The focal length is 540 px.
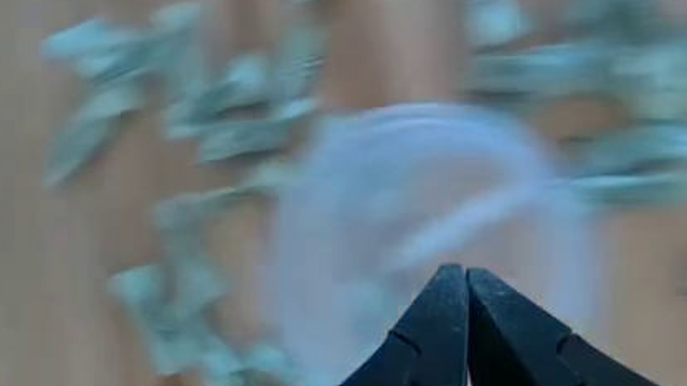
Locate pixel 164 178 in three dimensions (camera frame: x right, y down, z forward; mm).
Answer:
(-96, -8, 308)

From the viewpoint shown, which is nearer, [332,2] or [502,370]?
[502,370]

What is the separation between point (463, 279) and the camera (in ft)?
0.32

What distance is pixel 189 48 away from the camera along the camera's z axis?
0.992 ft

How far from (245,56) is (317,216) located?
9.2 cm

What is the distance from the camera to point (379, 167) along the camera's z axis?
0.26 m

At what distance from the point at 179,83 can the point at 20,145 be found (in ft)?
0.39

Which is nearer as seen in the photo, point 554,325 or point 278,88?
point 554,325

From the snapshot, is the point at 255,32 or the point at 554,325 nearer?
the point at 554,325

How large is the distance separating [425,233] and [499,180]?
0.139 feet

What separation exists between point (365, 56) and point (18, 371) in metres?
0.28

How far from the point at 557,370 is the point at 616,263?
0.18 m

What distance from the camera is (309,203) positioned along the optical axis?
0.27 m

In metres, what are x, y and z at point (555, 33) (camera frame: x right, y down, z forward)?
(0.093, -0.070, 0.225)

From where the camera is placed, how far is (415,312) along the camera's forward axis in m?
0.08

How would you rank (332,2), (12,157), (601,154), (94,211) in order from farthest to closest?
1. (12,157)
2. (94,211)
3. (332,2)
4. (601,154)

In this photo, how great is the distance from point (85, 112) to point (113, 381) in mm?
153

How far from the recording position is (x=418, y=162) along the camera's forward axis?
250 mm

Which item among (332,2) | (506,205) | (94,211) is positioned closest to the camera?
(506,205)

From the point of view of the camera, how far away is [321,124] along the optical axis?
10.57 inches

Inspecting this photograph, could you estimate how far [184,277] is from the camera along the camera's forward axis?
0.30m

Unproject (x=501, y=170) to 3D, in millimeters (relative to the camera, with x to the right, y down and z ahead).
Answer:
(71, -10, 234)

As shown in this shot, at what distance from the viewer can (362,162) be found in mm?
261
